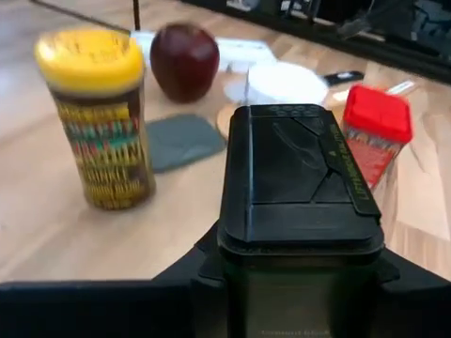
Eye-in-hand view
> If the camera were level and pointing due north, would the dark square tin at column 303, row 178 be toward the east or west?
East
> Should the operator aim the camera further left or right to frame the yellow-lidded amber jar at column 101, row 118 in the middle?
Left
